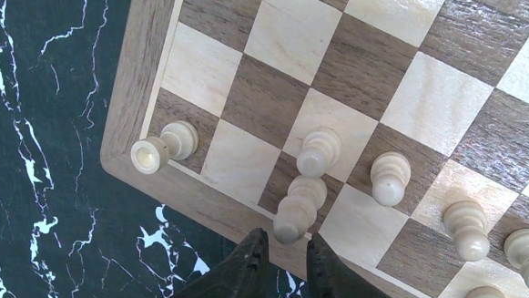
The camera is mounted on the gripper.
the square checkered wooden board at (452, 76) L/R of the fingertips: right
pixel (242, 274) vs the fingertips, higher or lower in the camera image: lower
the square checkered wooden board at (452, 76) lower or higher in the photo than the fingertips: higher
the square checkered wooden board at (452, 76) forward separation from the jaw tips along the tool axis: 1.6 in
